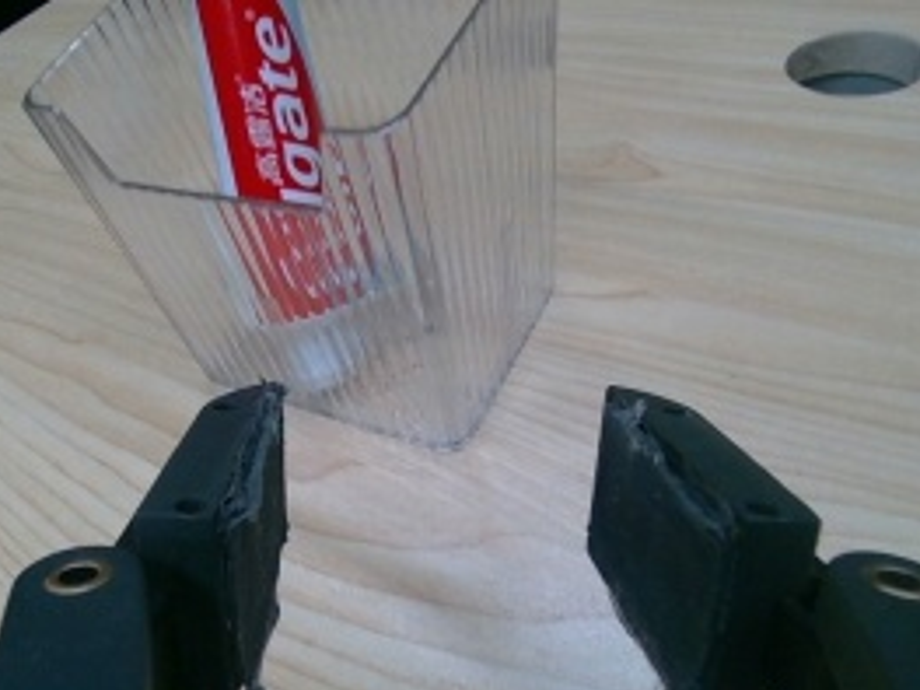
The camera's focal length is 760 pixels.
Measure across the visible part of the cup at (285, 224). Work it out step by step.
Actual size ≈ 12.4 cm
Endpoints: (106, 224), (550, 224)
Apparent size = 550 - 106 = 444 px
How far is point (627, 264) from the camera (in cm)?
25.2
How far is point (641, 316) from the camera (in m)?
0.24
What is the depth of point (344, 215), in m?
0.16
